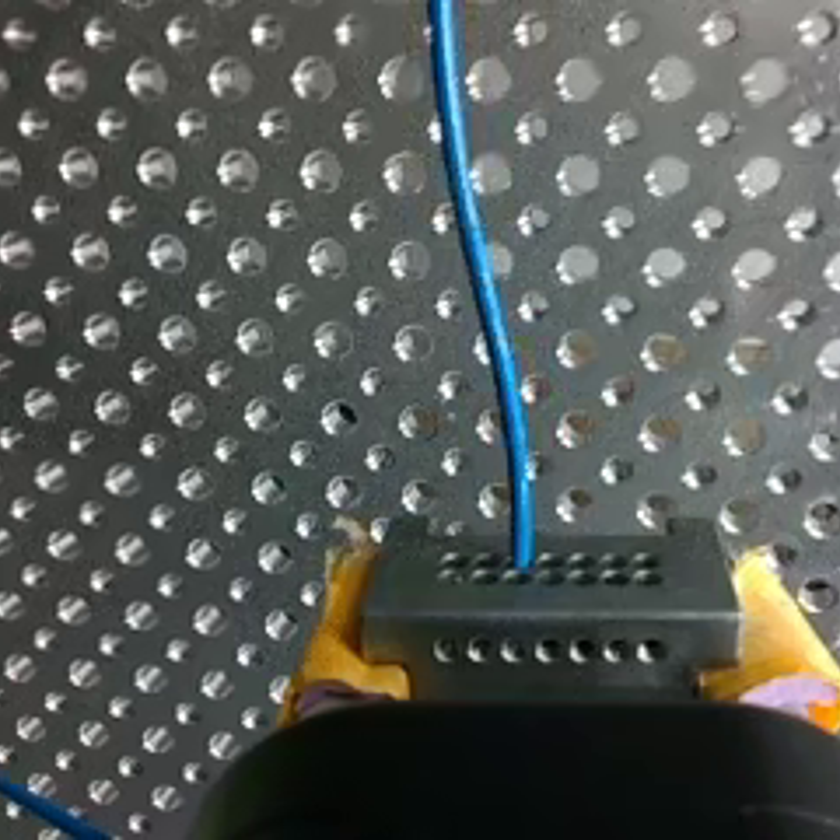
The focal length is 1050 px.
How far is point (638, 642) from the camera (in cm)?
12.4
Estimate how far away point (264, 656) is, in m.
0.291
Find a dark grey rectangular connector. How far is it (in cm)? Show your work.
Location: (603, 624)
Edge pixels: (365, 609), (736, 609)
Size in the image = 736 - 365 = 371 px
Real size ≈ 4.4 cm
Depth = focal length × real size / size in the image = 1050 × 4.4 / 371 = 12.5 cm
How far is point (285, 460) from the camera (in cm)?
27.0
